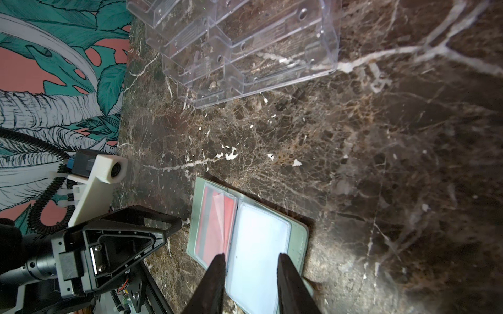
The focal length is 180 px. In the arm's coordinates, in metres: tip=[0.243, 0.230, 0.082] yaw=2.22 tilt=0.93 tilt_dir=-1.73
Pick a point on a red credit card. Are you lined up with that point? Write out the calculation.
Red credit card: at (214, 223)
Going straight down, the gripper lands at: (300, 239)
Error right in the picture ≈ -0.105 m
Error up in the picture ≈ 0.001 m
Picture right, in the arm's axes = (cos(yaw), sin(yaw)) = (cos(2.22), sin(2.22)) = (-0.605, 0.797)
Picture up, in the arm's axes = (-sin(yaw), cos(yaw)) = (-0.797, -0.605)
Move = error right × picture right + error up × picture up = -0.105 × (-0.605, 0.797) + 0.001 × (-0.797, -0.605) = (0.063, -0.084) m
Target = tip + move = (0.243, 0.230) + (0.063, -0.084) = (0.306, 0.146) m
Length of the move = √(0.063² + (-0.084)²) = 0.105 m
Lined up (within 0.02 m)? 0.105 ≥ 0.02, so no
